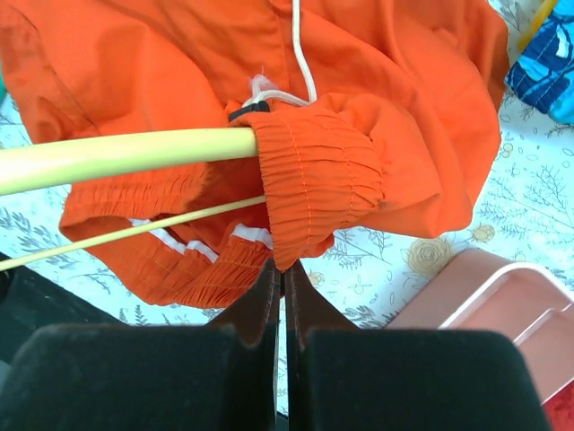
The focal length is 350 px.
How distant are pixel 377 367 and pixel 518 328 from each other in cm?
32.9

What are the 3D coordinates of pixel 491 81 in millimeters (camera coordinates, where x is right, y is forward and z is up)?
(174, 296, 117)

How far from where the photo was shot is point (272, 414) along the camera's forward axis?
0.071 m

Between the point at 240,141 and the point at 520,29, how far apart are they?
0.324 metres

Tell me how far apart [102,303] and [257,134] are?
0.345 m

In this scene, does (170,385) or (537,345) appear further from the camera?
(537,345)

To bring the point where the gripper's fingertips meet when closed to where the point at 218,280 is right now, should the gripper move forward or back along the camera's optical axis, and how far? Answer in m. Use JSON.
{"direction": "forward", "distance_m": 0.038}

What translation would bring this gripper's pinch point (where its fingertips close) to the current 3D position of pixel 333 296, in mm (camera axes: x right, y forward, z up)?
(49, 214, -60)

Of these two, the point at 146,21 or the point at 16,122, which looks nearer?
the point at 146,21

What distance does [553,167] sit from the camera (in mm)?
327

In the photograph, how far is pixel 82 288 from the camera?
0.382 metres

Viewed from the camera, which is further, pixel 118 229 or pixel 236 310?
pixel 118 229

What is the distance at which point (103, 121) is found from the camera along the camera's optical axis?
0.972ft

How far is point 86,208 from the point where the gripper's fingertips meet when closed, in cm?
14.9

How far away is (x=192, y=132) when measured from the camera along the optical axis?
4.41 inches

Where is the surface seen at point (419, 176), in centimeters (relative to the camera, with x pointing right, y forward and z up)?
(6.7, 17.9, 2.2)

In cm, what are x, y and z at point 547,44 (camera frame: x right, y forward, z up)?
(18.3, 24.5, 12.3)

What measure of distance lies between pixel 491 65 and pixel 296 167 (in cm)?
25.1

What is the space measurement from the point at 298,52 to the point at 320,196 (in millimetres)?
175

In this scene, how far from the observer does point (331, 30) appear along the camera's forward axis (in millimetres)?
252

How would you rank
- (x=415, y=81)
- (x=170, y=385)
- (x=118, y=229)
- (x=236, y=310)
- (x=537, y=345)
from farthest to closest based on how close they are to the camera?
(x=537, y=345), (x=415, y=81), (x=118, y=229), (x=236, y=310), (x=170, y=385)

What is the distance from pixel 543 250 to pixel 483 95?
0.181 metres

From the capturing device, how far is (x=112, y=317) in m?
0.386

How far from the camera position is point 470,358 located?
0.106 ft

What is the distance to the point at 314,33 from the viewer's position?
0.843 feet

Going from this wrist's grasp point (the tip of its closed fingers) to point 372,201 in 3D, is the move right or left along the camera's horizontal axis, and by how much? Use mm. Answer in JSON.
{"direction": "right", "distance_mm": 39}

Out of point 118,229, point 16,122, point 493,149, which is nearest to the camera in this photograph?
point 118,229
